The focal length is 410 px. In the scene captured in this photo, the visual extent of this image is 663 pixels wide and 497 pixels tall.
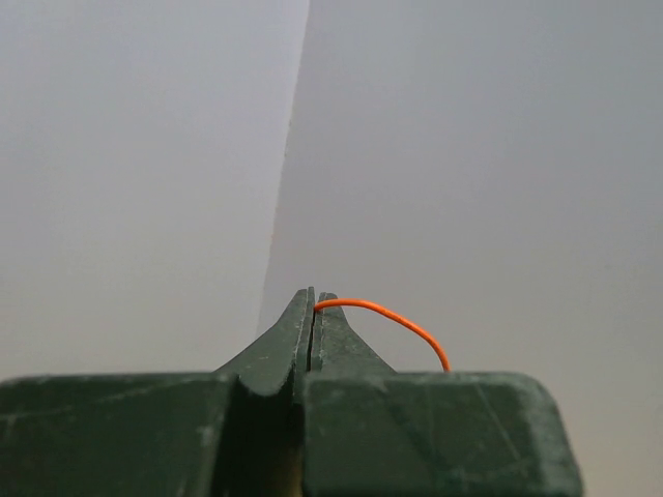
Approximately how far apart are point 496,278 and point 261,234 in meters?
0.385

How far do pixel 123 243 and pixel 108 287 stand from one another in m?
0.049

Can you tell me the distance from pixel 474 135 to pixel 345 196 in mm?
211

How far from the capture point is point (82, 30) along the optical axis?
32.5cm

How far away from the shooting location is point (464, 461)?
30 mm

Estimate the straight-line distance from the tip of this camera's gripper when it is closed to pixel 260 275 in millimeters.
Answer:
614

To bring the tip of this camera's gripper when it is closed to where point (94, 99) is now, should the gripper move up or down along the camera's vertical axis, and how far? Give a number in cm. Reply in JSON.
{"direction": "up", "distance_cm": 15.1}

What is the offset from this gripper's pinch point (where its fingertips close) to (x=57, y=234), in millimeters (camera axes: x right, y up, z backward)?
(-238, 34, -204)

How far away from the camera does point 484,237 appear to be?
584mm

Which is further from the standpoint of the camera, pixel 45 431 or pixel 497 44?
pixel 497 44

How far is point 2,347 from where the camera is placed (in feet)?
1.113

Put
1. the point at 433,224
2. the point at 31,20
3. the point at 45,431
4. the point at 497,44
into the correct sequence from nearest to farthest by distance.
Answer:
the point at 45,431 < the point at 31,20 < the point at 497,44 < the point at 433,224

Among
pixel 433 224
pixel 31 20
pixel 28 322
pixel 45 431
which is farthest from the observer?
pixel 433 224

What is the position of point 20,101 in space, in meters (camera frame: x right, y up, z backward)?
(-0.235, 0.114, -0.300)

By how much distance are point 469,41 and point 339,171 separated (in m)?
0.250

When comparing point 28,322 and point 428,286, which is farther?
point 428,286

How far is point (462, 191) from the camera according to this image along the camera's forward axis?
574 mm

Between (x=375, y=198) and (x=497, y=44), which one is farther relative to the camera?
(x=375, y=198)

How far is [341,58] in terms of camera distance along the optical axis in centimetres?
57.8

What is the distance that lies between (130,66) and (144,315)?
0.913ft

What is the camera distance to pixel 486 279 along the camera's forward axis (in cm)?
60.3

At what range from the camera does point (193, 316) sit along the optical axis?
59.0 centimetres

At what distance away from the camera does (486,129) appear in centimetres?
53.6

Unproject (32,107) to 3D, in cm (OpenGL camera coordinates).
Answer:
(-23.2, 11.3, -30.8)

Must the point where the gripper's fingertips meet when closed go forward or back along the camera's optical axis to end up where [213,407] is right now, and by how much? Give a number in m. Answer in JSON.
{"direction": "back", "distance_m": 0.115}

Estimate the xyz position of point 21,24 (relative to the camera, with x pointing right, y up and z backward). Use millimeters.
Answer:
(-224, 164, -288)

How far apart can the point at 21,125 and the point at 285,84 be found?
1.250 ft
